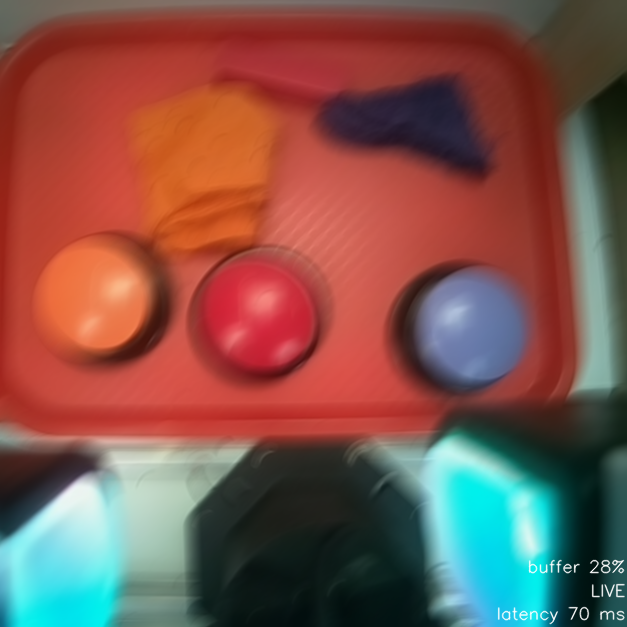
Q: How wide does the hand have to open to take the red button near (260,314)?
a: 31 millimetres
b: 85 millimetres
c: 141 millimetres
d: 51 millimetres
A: b: 85 millimetres
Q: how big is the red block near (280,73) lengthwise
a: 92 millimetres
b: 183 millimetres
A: a: 92 millimetres
